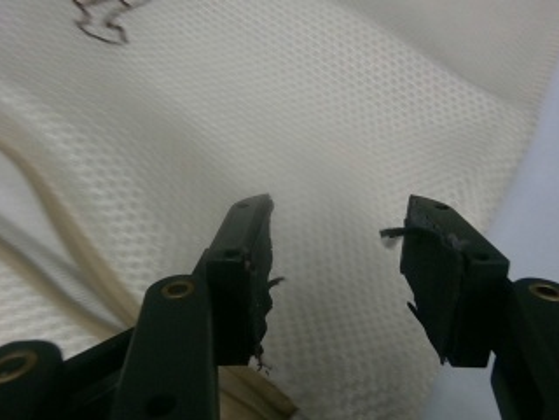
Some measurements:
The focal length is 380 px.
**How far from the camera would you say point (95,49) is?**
I'd estimate 18.0 centimetres.

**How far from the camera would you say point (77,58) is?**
I'd estimate 17.7 centimetres.

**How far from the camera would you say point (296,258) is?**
I'd estimate 14.4 centimetres.

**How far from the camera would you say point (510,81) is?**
I'd estimate 21.4 centimetres.

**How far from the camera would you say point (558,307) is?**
I'd estimate 6.2 centimetres.

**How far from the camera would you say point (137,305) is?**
I'd estimate 11.2 centimetres.

